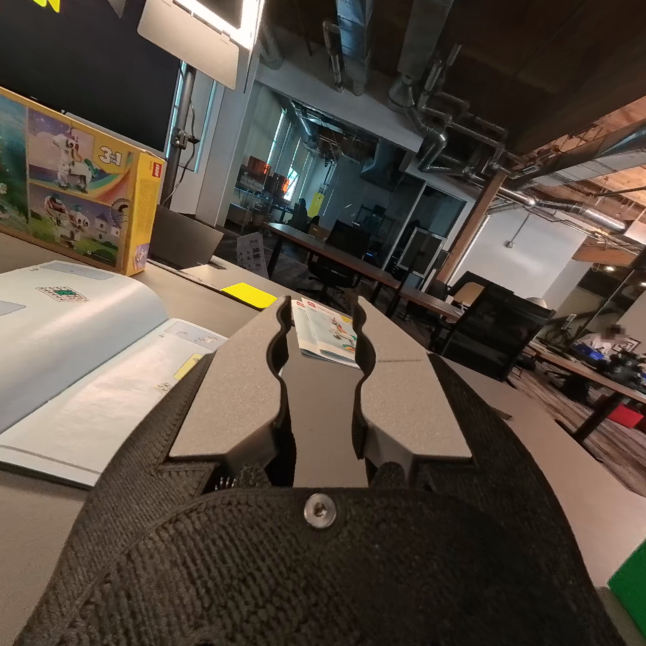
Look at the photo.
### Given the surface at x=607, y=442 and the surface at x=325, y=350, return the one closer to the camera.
The surface at x=325, y=350, I think.

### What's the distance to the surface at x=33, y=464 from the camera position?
The surface at x=33, y=464 sits about 12.7 centimetres away.

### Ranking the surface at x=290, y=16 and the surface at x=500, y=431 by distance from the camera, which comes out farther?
The surface at x=290, y=16.

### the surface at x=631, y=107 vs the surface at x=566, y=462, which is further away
My answer is the surface at x=631, y=107.

